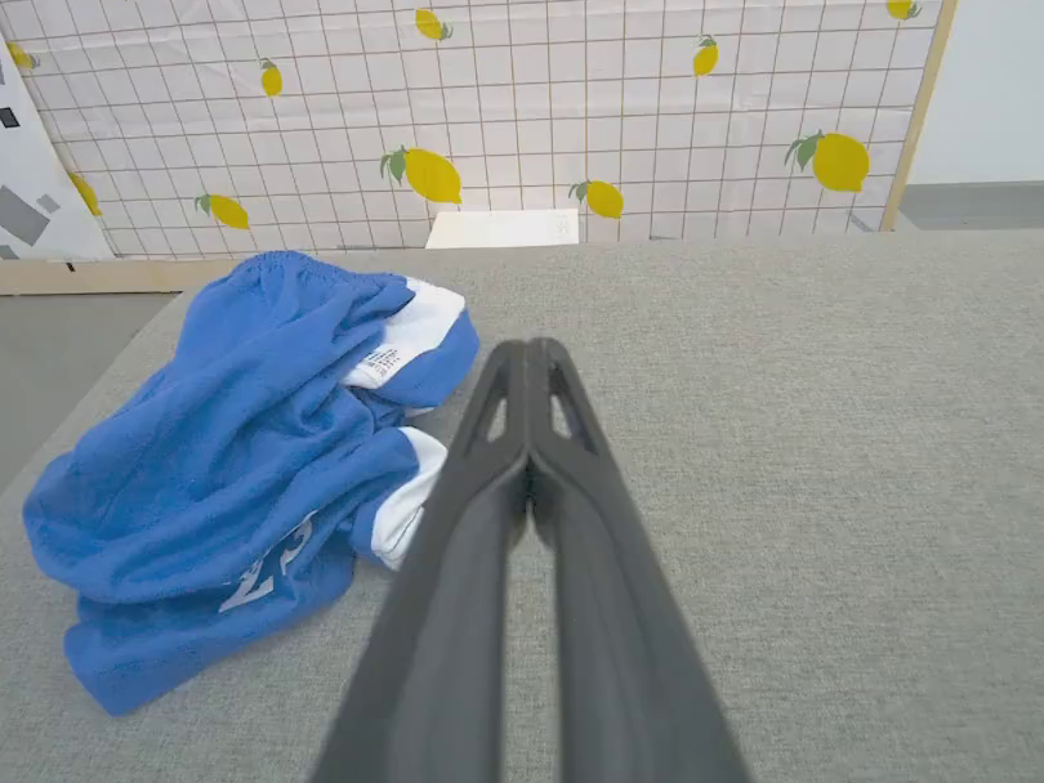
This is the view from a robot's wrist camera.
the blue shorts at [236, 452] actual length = 19 cm
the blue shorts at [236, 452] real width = 13 cm
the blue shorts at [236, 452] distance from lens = 24 cm
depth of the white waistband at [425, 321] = 31 cm
